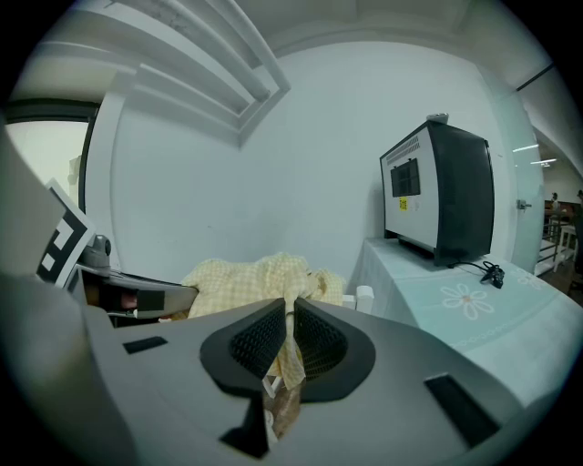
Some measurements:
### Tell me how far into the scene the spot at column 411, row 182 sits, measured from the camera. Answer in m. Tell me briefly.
The spot at column 411, row 182 has a depth from the camera of 0.416 m.

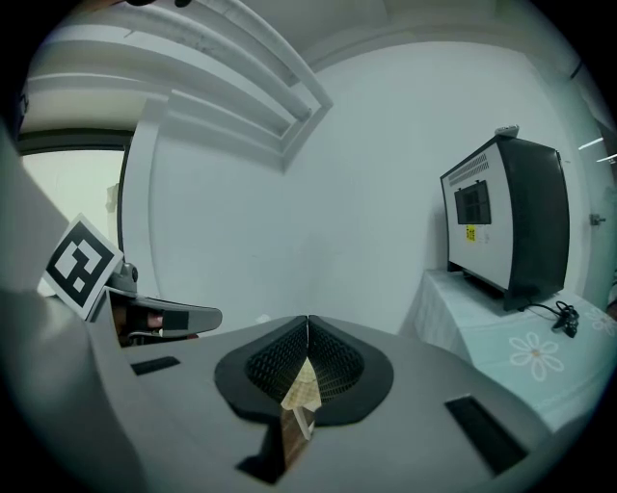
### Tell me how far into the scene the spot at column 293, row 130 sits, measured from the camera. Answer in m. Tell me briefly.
The spot at column 293, row 130 has a depth from the camera of 1.067 m.

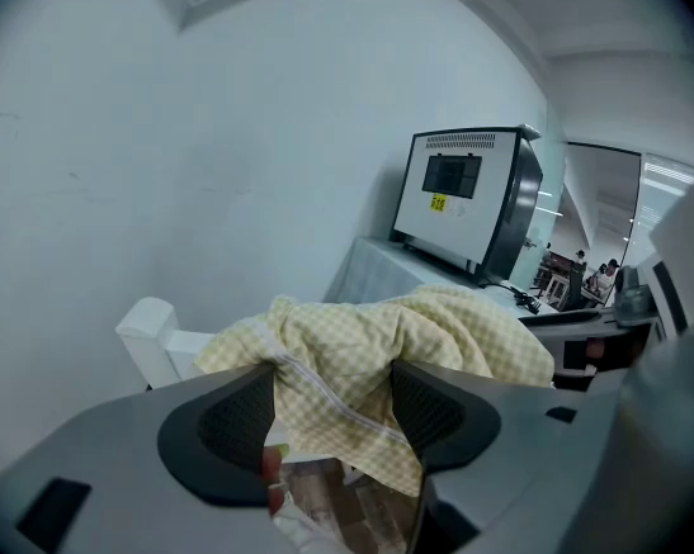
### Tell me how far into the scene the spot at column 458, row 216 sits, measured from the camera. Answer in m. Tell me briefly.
The spot at column 458, row 216 has a depth from the camera of 0.548 m.

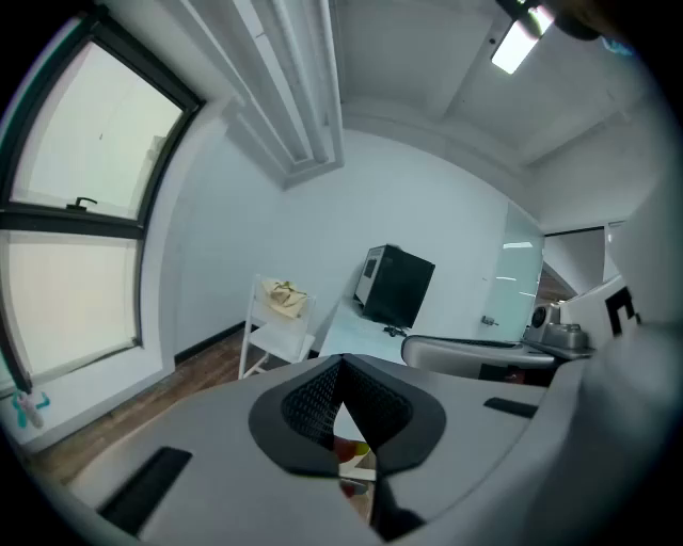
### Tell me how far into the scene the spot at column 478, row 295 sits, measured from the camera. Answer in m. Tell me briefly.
The spot at column 478, row 295 has a depth from the camera of 1.401 m.

